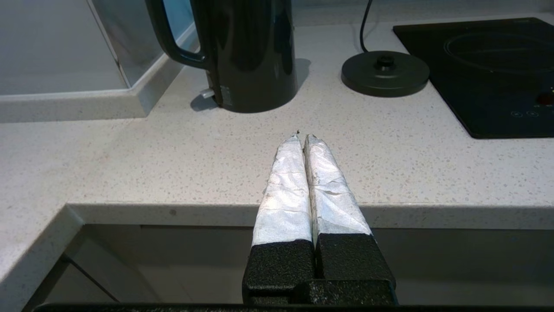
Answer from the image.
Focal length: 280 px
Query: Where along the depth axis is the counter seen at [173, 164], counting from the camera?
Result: Looks like 14.1 in.
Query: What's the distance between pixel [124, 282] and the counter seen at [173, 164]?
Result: Roughly 8.6 in.
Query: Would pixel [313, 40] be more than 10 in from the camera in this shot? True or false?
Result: true
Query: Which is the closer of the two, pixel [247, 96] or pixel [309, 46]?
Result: Pixel [247, 96] is nearer the lens.
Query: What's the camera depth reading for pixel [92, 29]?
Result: It's roughly 14.7 in from the lens.
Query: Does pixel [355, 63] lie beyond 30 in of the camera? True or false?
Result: false
